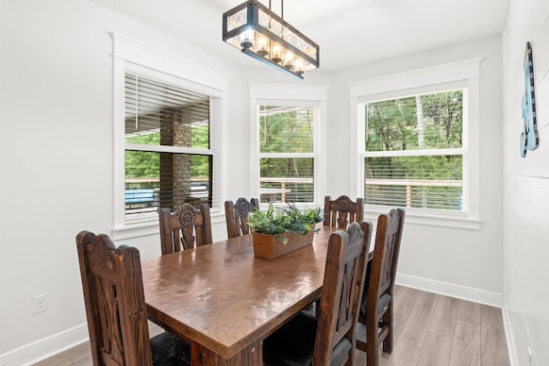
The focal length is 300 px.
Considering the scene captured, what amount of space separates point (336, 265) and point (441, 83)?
312 centimetres

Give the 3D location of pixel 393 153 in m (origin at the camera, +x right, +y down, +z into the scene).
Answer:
(1.47, -0.37, 3.82)

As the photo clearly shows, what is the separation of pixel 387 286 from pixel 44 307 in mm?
2481

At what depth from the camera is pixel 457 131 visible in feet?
11.3

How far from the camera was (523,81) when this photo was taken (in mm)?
1731

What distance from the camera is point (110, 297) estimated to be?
42.3 inches

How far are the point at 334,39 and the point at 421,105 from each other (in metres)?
1.33

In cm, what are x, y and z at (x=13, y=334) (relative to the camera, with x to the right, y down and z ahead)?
(-180, 104, 205)

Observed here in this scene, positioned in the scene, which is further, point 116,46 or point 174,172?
point 174,172

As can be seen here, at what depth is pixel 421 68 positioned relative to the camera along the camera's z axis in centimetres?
356

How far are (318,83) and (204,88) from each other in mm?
1592

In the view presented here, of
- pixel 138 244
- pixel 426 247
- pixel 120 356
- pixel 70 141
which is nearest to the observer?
pixel 120 356

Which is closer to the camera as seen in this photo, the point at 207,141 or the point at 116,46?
the point at 116,46

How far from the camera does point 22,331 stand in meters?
2.09

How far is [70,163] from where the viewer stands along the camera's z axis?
7.67 feet

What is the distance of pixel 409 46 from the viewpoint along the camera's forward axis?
11.1ft

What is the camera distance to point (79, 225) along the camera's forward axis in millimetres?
2411

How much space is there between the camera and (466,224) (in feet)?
10.9

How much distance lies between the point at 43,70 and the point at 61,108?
29cm

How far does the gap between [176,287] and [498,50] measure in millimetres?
3711

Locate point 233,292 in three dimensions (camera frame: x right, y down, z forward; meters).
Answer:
(-0.18, 0.49, 1.35)

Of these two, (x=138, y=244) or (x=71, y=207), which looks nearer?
(x=71, y=207)

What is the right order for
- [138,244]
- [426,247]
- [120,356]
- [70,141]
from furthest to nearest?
1. [426,247]
2. [138,244]
3. [70,141]
4. [120,356]
